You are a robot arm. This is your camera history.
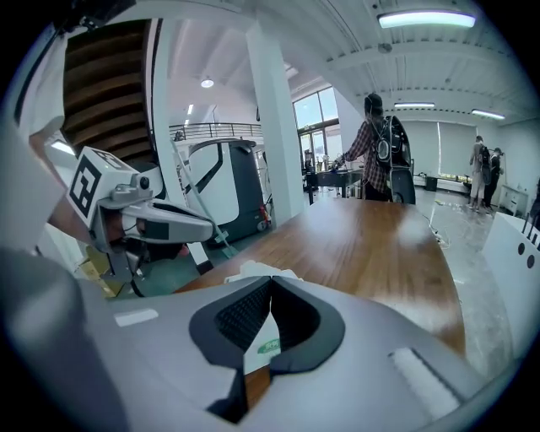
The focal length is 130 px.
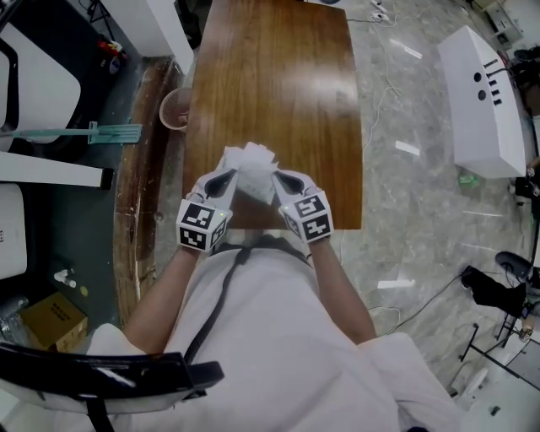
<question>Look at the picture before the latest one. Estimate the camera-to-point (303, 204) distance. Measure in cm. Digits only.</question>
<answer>122</answer>
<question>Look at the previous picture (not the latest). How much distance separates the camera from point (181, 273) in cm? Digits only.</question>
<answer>99</answer>
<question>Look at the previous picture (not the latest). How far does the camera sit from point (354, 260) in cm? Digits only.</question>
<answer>29</answer>
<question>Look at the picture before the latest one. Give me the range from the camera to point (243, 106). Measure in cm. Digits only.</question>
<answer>551</answer>
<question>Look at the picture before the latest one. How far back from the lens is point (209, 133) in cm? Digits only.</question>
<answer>533</answer>
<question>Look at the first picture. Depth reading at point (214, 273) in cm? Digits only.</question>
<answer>32</answer>
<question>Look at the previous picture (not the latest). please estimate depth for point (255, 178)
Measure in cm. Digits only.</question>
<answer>132</answer>
